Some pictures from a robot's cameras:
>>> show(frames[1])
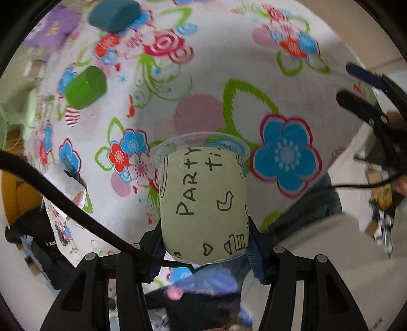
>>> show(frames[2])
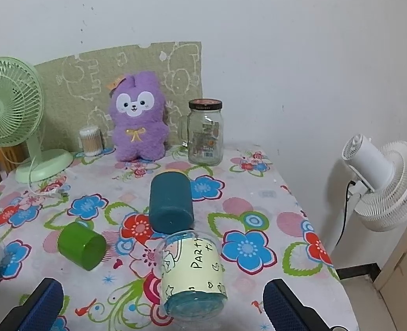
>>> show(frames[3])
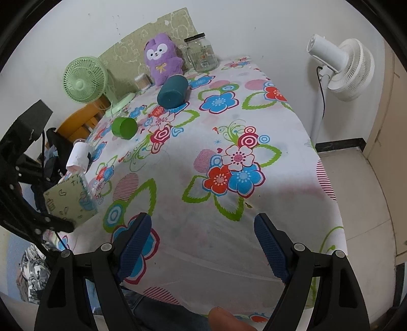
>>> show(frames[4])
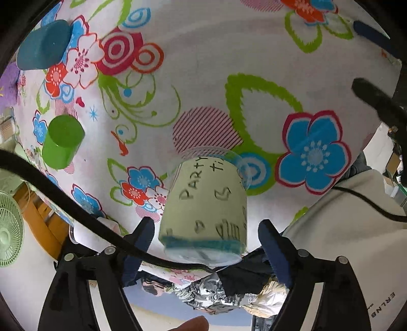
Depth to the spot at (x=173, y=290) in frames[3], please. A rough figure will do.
120 mm
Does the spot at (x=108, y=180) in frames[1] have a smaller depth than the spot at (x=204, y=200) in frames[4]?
no
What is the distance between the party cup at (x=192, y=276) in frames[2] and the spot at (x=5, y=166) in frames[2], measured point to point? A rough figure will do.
738 mm
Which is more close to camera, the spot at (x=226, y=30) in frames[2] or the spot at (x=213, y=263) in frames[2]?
the spot at (x=213, y=263) in frames[2]
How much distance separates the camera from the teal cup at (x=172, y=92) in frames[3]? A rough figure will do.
308 mm
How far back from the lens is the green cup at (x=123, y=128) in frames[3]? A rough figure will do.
312 mm
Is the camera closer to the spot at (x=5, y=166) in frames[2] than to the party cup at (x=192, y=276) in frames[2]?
no
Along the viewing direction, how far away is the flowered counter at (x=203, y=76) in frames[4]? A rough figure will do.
100 mm
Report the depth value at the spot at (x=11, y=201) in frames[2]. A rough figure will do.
408 mm
